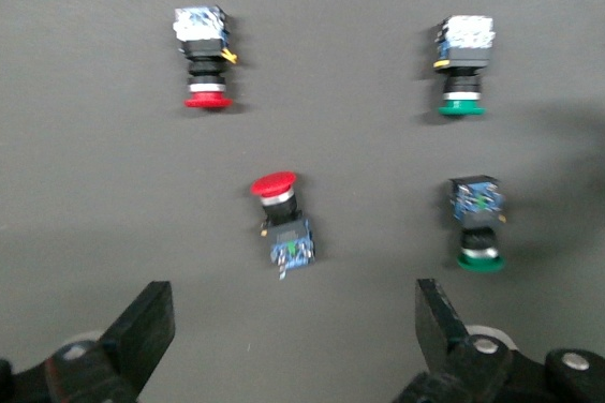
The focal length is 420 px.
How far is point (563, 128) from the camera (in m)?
0.364
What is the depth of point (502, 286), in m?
0.385
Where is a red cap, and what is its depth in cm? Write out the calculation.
Pixel: (277, 183)
Opposite edges: (251, 192), (295, 177)
Size in pixels = √((295 - 251)² + (192 - 177)²) = 46 px
Real size ≈ 3.8 cm
Depth = focal length · real size / size in pixels = 420 · 3.8 / 46 = 34.7 cm
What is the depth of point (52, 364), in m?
0.102
